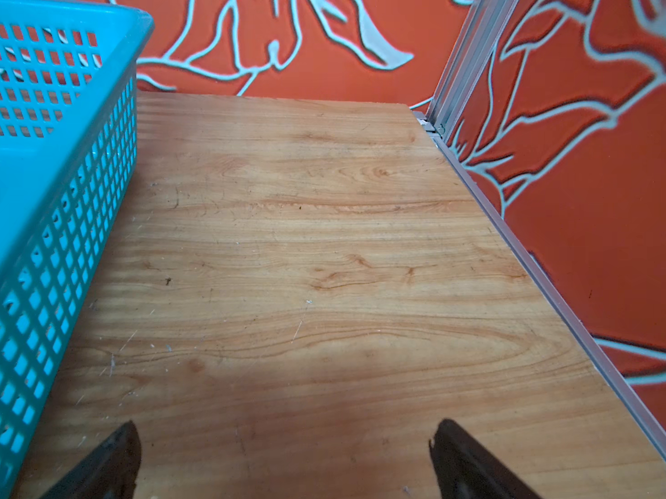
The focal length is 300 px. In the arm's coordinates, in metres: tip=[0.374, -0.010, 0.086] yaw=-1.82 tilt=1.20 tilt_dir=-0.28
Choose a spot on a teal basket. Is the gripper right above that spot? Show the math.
Teal basket: pixel (1, 85)
Spot straight below the gripper: (274, 479)
Offset right in the picture ≈ -0.230 m
Offset up in the picture ≈ 0.244 m
Picture right, in the arm's axes = (cos(yaw), sin(yaw)) = (cos(-1.82), sin(-1.82)) = (-0.247, -0.969)
Picture up, in the arm's axes = (-sin(yaw), cos(yaw)) = (0.969, -0.247)
Move = offset right × picture right + offset up × picture up = -0.230 × (-0.247, -0.969) + 0.244 × (0.969, -0.247) = (0.293, 0.163) m
Goal = tip + move = (0.374, -0.010) + (0.293, 0.163) = (0.667, 0.153) m
Distance to move = √(0.293² + 0.163²) = 0.335 m
Lined up (within 0.02 m)? 0.335 ≥ 0.02, so no
